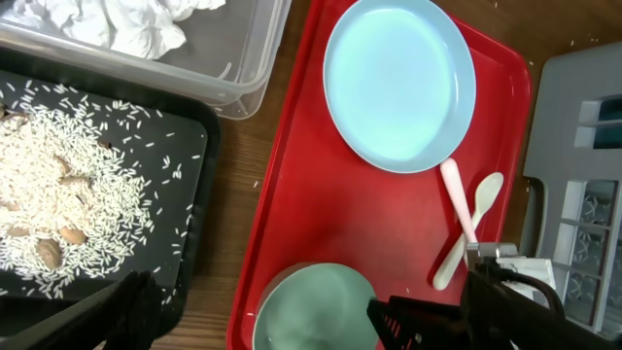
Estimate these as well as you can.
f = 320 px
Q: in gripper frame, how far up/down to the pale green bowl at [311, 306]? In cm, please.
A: The TCP, moving up or down in gripper coordinates to center on the pale green bowl at [311, 306], needs to go 18.5cm down.
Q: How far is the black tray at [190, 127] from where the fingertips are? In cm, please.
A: Roughly 21.9cm.
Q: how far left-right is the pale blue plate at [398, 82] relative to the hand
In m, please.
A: Estimate: 0.094m right.
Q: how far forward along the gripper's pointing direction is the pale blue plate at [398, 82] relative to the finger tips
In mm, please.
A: 279mm in the pointing direction.
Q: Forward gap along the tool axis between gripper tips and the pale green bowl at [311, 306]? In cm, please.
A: The pale green bowl at [311, 306] is 15.6cm ahead.
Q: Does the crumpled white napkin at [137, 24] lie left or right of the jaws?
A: I'm going with left.
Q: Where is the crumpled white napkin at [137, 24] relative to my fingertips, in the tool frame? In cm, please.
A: It's 13.4cm left, 7.1cm up and 19.7cm forward in the gripper's frame.
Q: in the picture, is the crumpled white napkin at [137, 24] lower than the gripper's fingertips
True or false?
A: False.
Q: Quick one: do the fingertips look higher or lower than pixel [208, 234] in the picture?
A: The fingertips are lower in the picture.
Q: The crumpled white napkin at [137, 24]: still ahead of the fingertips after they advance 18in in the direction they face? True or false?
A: false
